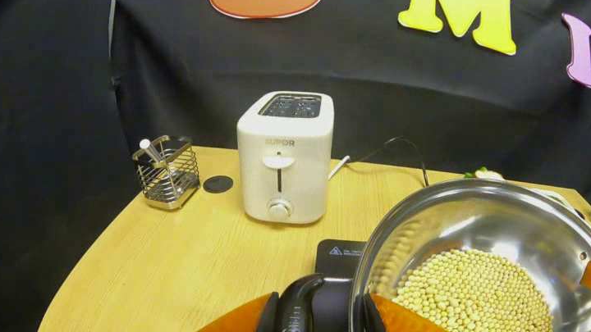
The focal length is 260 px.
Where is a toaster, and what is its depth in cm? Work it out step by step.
Location: (285, 126)
Endpoints: (238, 154), (329, 160)
Size in the image = sqrt((329 - 238)**2 + (160 - 154)**2) = 91 px
Physical size ~ 11.0 cm
Distance from the camera = focal length * physical size / size in the image = 260 * 11.0 / 91 = 31.4 cm
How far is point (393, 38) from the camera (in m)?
0.481
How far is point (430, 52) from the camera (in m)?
0.497
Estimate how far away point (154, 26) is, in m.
0.392
